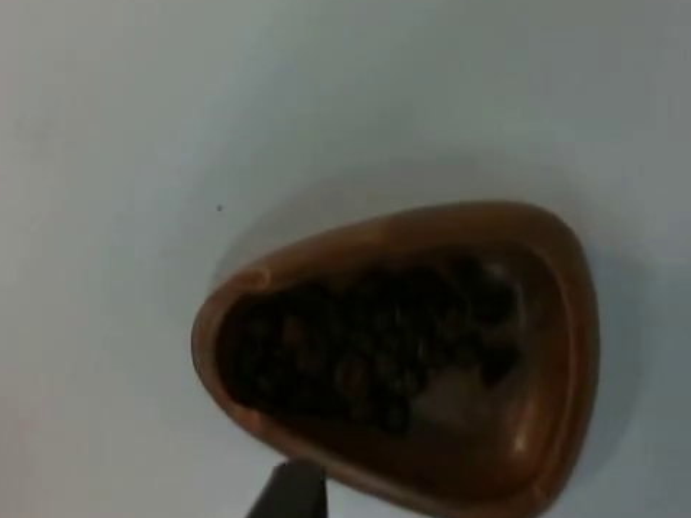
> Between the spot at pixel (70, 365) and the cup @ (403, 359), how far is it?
approximately 8.6 cm
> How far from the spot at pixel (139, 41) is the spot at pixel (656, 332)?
approximately 15.0 cm
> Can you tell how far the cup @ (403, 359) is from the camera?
approximately 21.1 cm
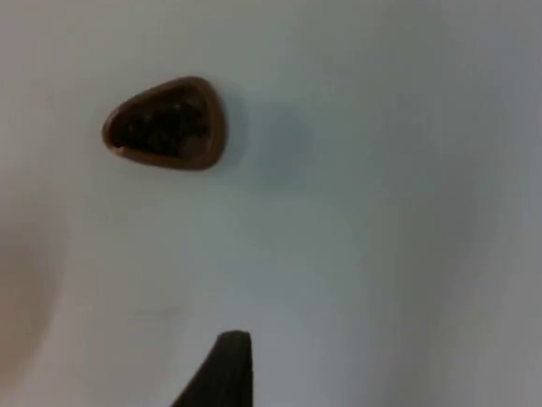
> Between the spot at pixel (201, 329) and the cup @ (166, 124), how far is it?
approximately 15.9 cm
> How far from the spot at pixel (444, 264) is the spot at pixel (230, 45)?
approximately 24.3 cm
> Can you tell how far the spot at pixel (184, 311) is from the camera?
approximately 42.9 cm
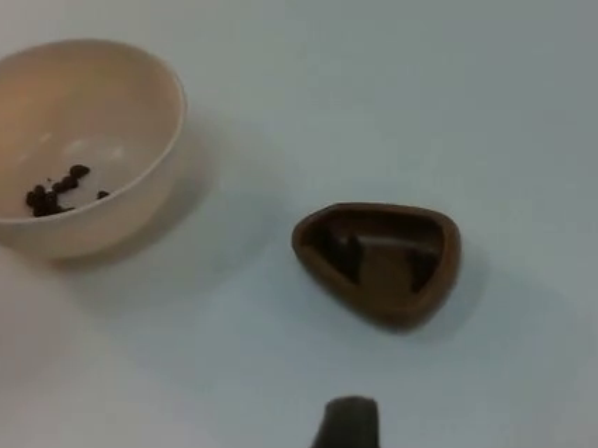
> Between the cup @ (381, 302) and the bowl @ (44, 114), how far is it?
approximately 25.0 cm
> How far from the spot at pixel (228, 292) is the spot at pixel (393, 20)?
approximately 26.3 cm
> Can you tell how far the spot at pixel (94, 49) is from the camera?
approximately 52.8 cm
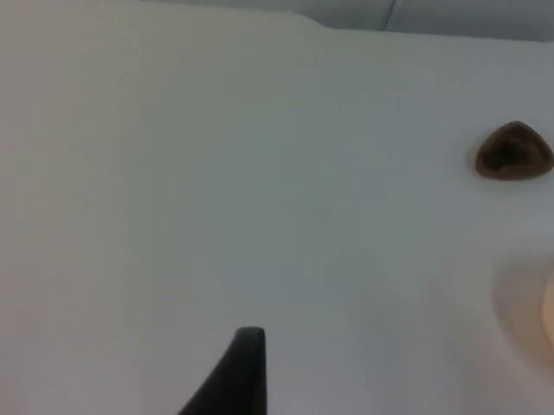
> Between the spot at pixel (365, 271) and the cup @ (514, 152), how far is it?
approximately 24.0 cm
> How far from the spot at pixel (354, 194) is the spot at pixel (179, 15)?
approximately 34.0 cm
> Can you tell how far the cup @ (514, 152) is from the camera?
approximately 60.6 cm
